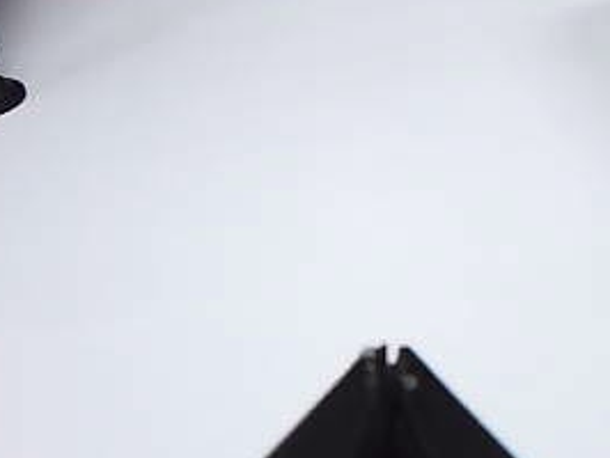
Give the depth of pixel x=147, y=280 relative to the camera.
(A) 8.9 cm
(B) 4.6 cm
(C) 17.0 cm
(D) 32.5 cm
D
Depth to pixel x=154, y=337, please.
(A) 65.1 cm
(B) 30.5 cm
B
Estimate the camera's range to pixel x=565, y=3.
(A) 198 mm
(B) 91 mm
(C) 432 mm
C
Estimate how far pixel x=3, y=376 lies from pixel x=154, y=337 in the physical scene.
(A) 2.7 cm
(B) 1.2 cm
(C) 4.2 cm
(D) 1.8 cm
C
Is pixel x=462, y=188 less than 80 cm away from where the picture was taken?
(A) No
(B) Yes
B
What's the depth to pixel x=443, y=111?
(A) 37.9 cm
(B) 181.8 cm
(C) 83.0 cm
A
